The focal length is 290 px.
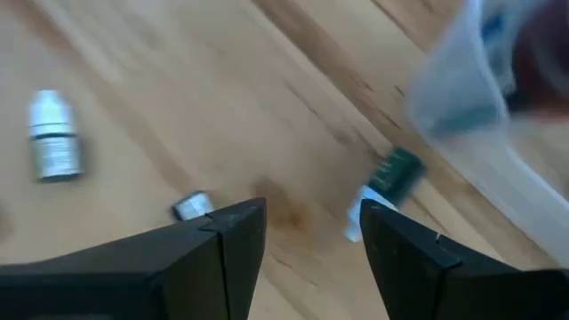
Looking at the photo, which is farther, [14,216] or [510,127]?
[14,216]

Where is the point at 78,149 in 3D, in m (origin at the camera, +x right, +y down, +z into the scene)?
(-0.116, -0.006, 0.157)

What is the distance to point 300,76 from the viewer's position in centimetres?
15.2

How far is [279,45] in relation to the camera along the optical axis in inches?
6.03

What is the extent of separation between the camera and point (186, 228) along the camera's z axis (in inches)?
2.72

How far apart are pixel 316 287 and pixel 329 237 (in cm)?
2.6

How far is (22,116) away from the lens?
164 millimetres

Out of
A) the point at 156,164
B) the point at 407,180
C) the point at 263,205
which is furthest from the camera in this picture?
the point at 156,164

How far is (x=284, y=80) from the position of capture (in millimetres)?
152

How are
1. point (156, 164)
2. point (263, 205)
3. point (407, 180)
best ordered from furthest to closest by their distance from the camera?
point (156, 164) → point (407, 180) → point (263, 205)

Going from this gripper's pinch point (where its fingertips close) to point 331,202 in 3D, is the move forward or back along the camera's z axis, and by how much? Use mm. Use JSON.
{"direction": "forward", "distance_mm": 39}

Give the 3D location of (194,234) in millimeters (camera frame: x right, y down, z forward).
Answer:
(-21, 17, 65)

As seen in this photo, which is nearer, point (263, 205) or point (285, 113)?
point (263, 205)

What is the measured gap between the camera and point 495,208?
142mm

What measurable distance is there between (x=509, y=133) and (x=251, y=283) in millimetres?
142

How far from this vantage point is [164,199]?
0.16m

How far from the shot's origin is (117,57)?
160 mm

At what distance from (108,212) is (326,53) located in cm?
14.6

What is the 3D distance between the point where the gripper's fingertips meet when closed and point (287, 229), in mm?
46

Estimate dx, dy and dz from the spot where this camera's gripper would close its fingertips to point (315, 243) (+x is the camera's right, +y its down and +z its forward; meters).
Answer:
(0.003, 0.024, 0.040)

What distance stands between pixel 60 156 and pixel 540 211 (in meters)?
0.24

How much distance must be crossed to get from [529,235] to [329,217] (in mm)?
97

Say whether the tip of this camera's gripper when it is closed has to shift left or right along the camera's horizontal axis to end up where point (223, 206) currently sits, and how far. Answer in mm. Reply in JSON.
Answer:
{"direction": "left", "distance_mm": 46}

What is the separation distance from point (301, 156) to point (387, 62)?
6.5 centimetres

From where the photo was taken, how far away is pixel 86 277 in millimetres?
35

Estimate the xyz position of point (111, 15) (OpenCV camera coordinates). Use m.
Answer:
(-0.101, -0.082, 0.161)

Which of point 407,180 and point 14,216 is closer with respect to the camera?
point 407,180
